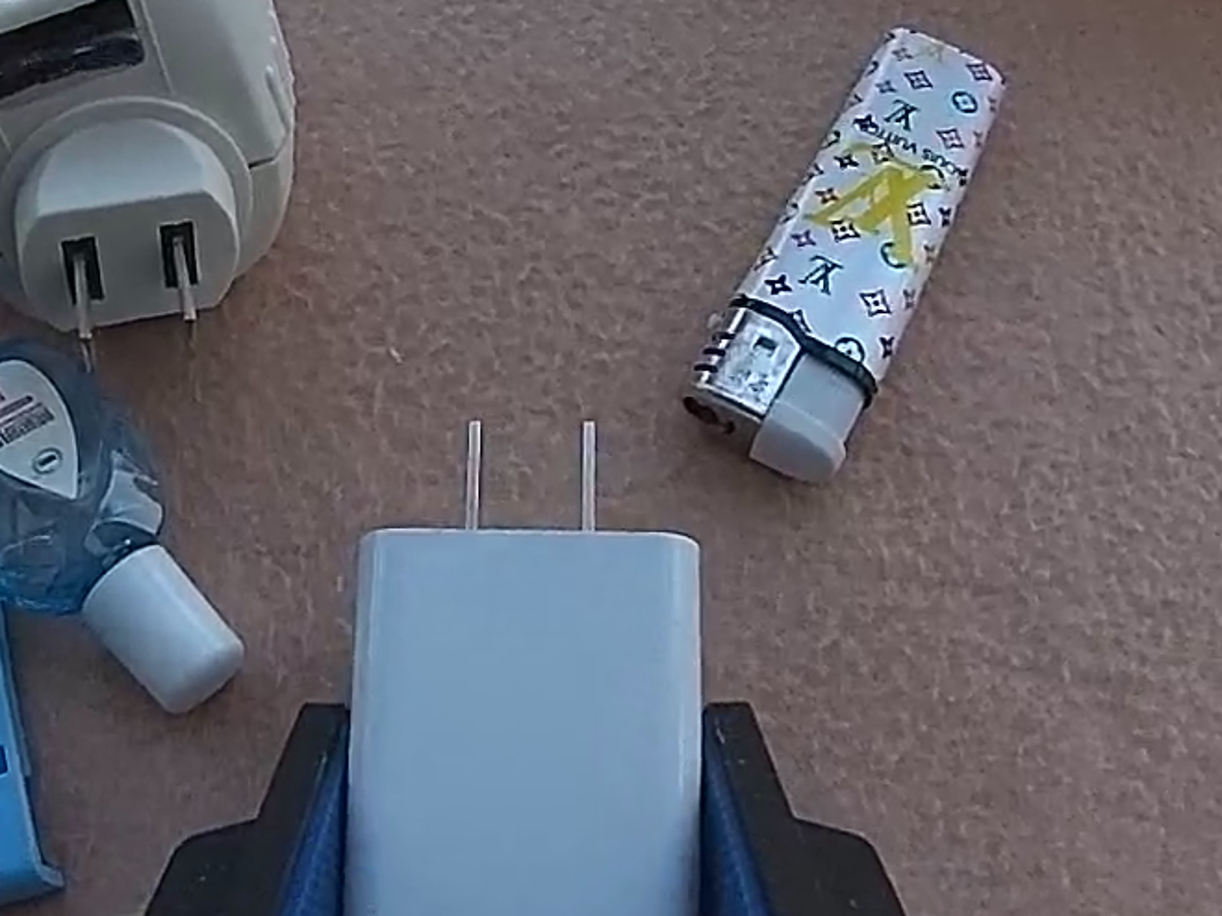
What depth direction, closer to the camera or farther from it, takes the patterned lighter located at <852, 249> to the wall charger located at <521, 763>?
[a] farther
[b] closer
Answer:
[b] closer
Seen from the wrist camera, is moving the wall charger located at <521, 763> toward the patterned lighter located at <852, 249> a move to the right or to the left?
[a] right
[b] left
Answer:
[a] right
Toward the wall charger located at <521, 763> in the image: is the patterned lighter located at <852, 249> moved up or down?
[a] up
[b] down
Answer:
[b] down
